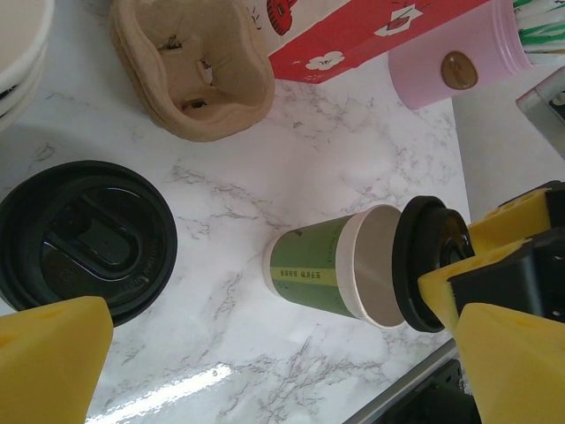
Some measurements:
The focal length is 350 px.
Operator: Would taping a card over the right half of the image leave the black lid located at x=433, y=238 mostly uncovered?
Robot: No.
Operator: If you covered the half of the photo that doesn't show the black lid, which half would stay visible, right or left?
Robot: Right.
